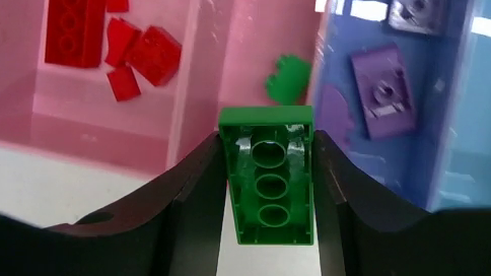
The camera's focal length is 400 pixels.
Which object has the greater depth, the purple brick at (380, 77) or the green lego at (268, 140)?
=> purple brick
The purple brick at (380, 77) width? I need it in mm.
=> 32
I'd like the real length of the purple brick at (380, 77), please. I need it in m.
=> 0.057
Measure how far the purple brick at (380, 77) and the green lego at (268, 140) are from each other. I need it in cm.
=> 15.1
